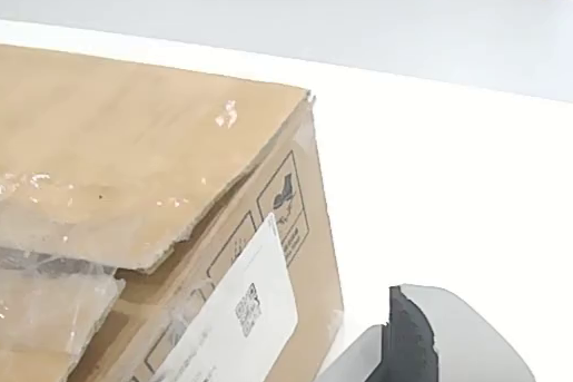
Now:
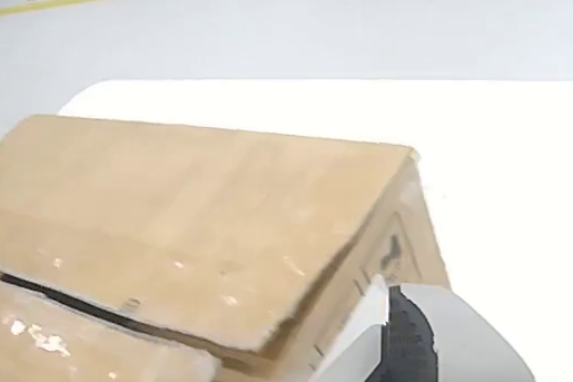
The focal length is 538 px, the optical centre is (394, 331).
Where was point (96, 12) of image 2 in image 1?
out of view
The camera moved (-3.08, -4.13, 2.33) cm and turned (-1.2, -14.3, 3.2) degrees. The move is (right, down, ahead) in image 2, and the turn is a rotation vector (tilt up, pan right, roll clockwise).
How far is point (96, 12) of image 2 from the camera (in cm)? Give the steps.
In image 1: out of view, so can't triangulate
Depth ~ 273.2 cm
